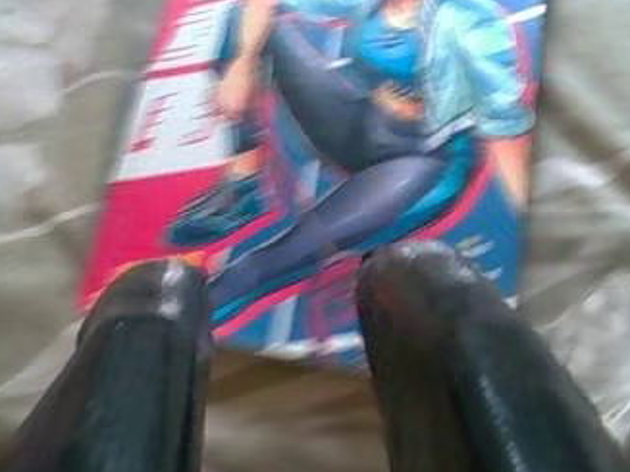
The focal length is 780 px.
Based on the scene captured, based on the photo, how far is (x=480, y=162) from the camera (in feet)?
0.895

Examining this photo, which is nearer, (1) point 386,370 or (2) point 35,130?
(1) point 386,370

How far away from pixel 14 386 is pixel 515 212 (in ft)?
0.606

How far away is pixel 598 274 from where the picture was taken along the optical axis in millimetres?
278

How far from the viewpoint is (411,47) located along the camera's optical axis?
29.3cm

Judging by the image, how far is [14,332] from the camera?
0.276m

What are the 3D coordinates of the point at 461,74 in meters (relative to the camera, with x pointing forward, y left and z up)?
(0.287, -0.053, 0.059)

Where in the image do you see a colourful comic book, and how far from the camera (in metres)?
(349, 108), 0.286 metres

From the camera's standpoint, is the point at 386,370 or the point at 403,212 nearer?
the point at 386,370

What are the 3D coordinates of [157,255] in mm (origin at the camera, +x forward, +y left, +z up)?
(269, 55, -7)

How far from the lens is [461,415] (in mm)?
66

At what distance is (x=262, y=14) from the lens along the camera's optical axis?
303 mm

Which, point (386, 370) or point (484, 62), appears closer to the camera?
point (386, 370)

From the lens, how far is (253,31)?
0.300 metres

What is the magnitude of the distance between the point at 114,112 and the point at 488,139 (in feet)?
0.458

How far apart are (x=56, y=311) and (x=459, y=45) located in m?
0.177

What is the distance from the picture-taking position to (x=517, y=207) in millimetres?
265

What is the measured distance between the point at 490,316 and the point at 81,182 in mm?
240
